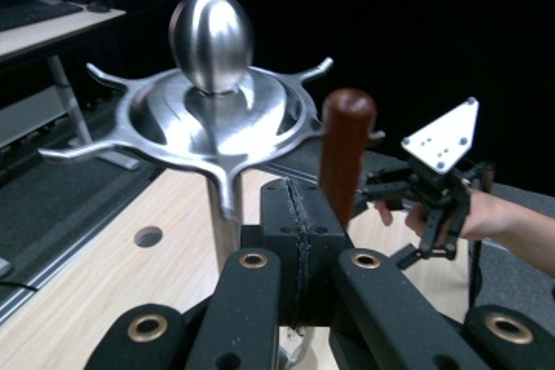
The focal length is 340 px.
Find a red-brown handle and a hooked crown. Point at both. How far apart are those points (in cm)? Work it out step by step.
Red-brown handle: pixel (344, 145), depth ≈ 13.6 cm
Hooked crown: pixel (213, 116), depth ≈ 12.9 cm
Gap in the image plane ≈ 5.3 cm
Depth gap = 13.6 − 12.9 = 0.7 cm
Distance = √(gap in the image plane² + depth gap²) = √(5.3² + 0.7²) = 5.3 cm
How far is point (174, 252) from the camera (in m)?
0.57
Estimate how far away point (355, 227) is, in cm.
60.8
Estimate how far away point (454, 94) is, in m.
1.27
